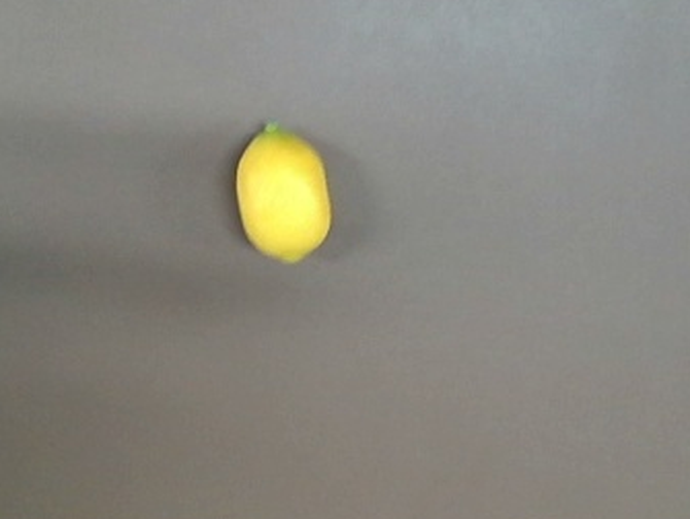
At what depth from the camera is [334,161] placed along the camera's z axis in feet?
1.84

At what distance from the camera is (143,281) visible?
0.58 m

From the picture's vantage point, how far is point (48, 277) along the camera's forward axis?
1.891ft

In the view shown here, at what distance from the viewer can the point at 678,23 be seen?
1.790 ft

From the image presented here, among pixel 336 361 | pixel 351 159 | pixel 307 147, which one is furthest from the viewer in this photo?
pixel 336 361

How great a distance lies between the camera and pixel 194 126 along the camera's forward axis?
553 mm

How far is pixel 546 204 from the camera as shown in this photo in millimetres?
574

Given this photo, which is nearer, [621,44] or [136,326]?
[621,44]

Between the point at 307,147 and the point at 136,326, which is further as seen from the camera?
the point at 136,326

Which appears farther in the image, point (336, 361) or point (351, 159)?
point (336, 361)

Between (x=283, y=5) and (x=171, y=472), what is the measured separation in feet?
1.18

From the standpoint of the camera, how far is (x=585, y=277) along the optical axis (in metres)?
0.59

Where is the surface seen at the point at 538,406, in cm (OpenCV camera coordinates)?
(14.8, 11.3, 61.3)

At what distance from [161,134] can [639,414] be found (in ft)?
1.36

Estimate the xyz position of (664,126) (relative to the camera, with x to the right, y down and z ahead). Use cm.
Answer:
(22.5, -9.4, 56.3)

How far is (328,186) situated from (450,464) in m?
0.24

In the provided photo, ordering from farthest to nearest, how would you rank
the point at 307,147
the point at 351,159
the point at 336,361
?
the point at 336,361 → the point at 351,159 → the point at 307,147

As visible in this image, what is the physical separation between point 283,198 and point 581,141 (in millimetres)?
218

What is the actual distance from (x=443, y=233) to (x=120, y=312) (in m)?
0.24

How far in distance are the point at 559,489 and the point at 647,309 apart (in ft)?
0.52

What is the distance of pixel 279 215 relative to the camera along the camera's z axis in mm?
511

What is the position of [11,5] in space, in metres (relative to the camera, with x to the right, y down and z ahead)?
(-0.225, -0.171, 0.529)

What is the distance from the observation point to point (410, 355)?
0.60 metres
